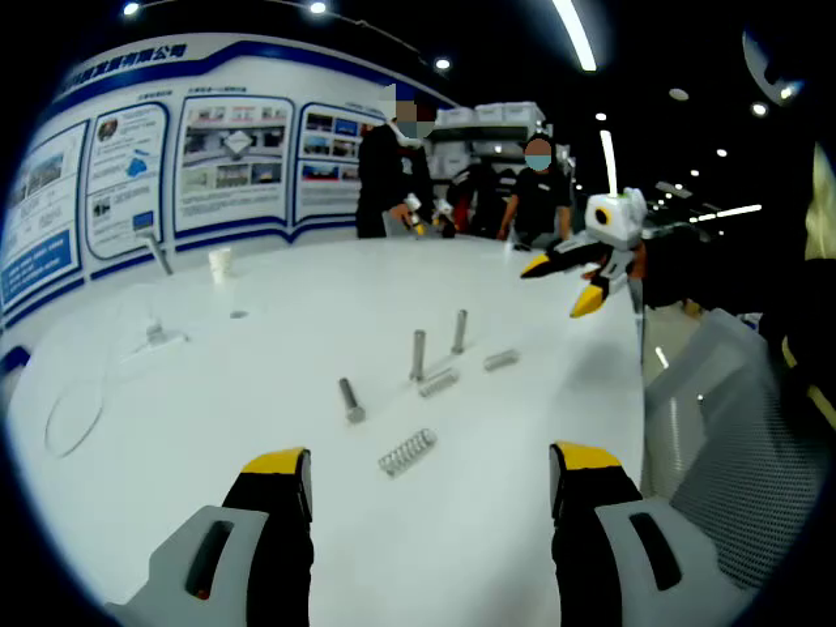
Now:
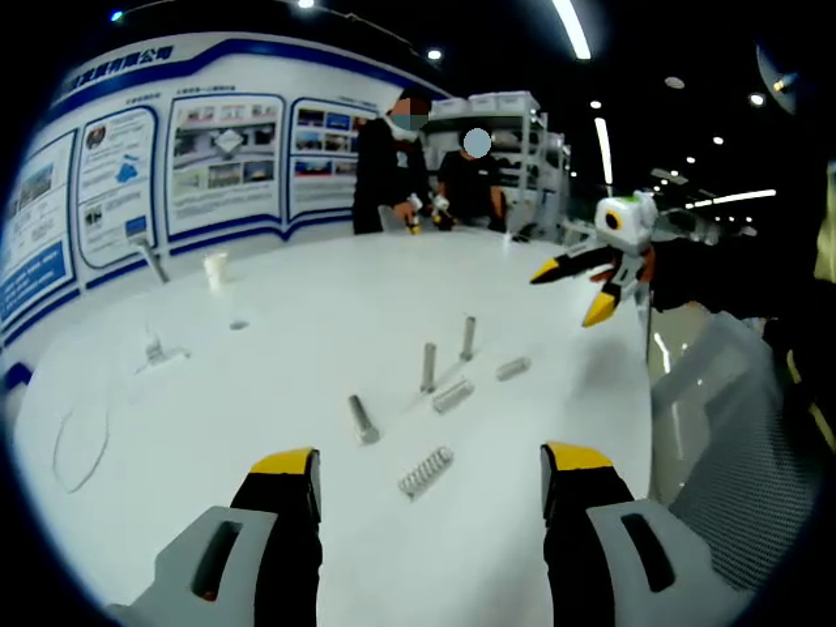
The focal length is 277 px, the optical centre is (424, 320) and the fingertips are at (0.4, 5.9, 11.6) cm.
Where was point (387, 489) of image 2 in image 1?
[370, 468]
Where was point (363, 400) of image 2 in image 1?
[352, 383]
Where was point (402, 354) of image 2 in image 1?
[394, 347]
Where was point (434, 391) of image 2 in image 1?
[423, 379]
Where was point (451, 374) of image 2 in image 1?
[441, 364]
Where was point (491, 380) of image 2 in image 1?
[480, 370]
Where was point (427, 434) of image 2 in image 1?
[412, 417]
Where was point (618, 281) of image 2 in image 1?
[607, 274]
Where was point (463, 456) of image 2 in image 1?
[447, 440]
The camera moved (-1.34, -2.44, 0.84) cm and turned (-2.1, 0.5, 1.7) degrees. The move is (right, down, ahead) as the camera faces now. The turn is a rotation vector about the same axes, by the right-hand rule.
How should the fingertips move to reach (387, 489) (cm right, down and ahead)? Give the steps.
Same point in image 1: (370, 468)
Lens distortion: too large to triangulate
Depth ≈ 18.7 cm
Right of the camera ≈ -2.9 cm
Down from the camera ≈ 13.3 cm
Offset = (right, down, depth) - fingertips = (-2.9, 13.3, 18.7) - (0.4, 5.9, 11.6) = (-3.3, 7.4, 7.1) cm
If I closed now, would that point be between the fingertips? no
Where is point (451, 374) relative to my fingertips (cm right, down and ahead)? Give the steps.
Same point in image 1: (441, 364)
Lens distortion: small
With the camera's turn undone = (441, 364) rotated by (2.1, -0.5, -1.7) degrees = (440, 353)
Shift in y = 353 - 374 = -21 px
Pixels from centre = 353 - 320 = 33 px
Depth = (focal length · move down - pixels from centre · move ahead) / shift = (277 · (-2.44) - 33 · 0.84) / (-21) = (-675.88 - 27.72) / (-21) = -703.6 / (-21) = 33.5 cm
Right of the camera = (x - centre x) · depth / focal length = (451 - 424) · 33.5 / 277 = 3.3 cm
Down from the camera = (y - centre y) · depth / focal length = (374 - 320) · 33.5 / 277 = 6.5 cm
Offset = (right, down, depth) - fingertips = (3.3, 6.5, 33.5) - (0.4, 5.9, 11.6) = (2.9, 0.6, 21.9) cm
If I closed now, would that point be between the fingertips? no
